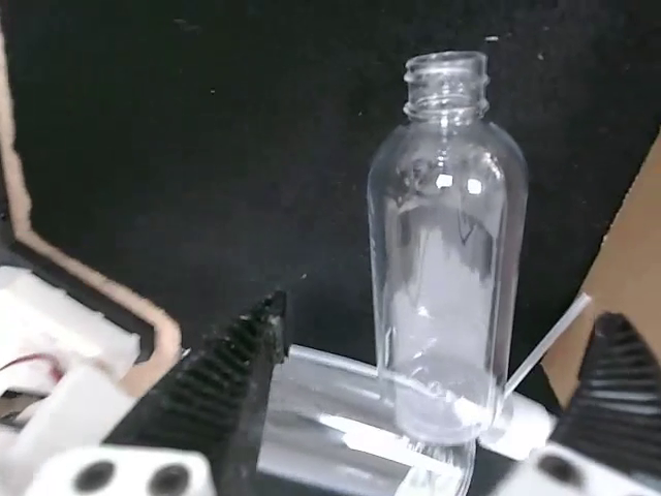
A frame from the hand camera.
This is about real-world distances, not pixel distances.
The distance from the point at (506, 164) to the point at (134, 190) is 4.9 in.
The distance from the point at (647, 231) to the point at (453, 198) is 2.4 in.
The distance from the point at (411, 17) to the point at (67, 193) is 5.1 in.
